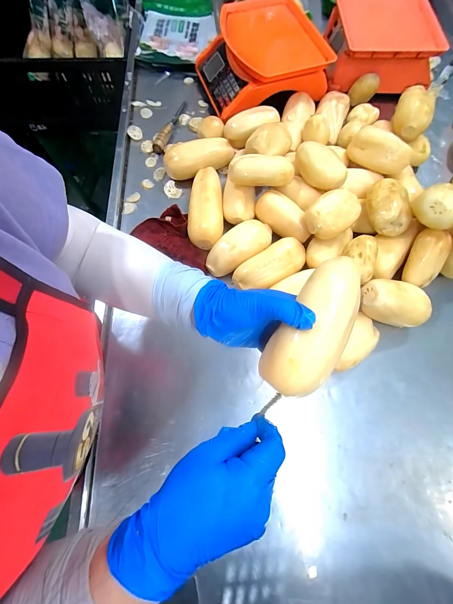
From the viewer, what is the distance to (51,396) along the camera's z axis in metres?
0.204

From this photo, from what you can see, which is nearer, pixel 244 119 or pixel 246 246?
pixel 246 246

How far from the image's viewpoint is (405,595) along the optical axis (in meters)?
0.391

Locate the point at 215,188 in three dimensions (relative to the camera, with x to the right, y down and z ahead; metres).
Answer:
(-0.024, -0.250, 0.571)

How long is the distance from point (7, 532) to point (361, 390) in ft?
1.662

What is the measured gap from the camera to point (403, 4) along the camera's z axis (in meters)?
0.775

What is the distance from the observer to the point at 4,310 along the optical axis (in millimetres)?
176

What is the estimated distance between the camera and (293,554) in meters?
0.400

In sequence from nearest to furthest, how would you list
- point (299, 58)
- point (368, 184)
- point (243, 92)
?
point (368, 184), point (243, 92), point (299, 58)

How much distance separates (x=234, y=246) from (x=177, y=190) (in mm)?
238

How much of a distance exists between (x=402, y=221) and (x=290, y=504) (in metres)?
0.540

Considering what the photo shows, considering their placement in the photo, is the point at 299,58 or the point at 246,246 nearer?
the point at 246,246

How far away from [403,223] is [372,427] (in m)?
0.385

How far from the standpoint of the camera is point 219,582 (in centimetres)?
38.7

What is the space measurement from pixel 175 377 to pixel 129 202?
1.360 feet

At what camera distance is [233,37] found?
0.787 metres

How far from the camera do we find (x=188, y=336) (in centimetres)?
51.9

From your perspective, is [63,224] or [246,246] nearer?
[63,224]

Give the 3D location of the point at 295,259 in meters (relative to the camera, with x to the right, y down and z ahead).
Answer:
(0.135, -0.083, 0.506)

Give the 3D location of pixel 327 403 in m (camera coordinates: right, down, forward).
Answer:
(0.187, 0.187, 0.480)

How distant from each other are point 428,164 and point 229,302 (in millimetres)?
794

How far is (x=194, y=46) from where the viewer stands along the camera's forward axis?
0.781 m

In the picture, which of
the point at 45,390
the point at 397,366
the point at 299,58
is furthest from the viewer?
the point at 299,58
